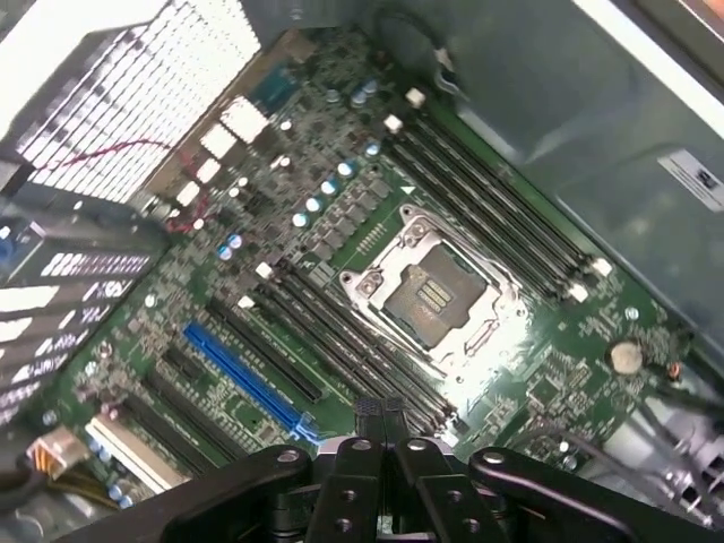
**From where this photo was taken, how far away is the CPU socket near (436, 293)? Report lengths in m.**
0.276

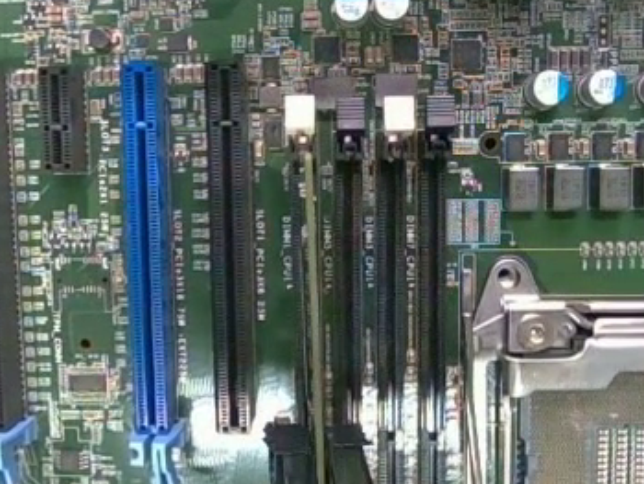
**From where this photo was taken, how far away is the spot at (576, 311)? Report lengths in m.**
0.178

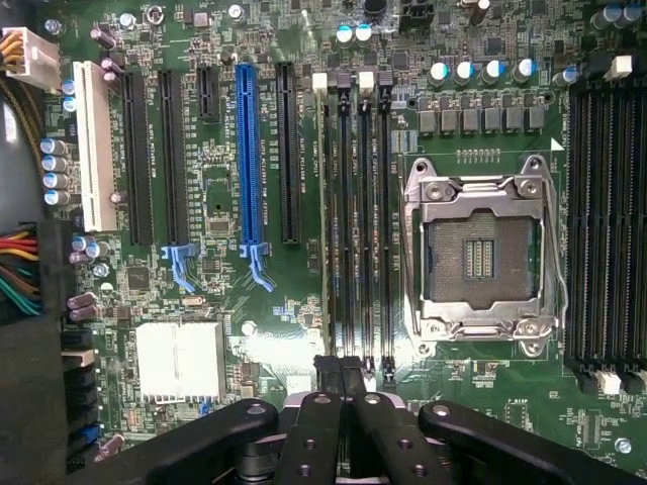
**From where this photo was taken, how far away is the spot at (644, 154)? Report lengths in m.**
0.191

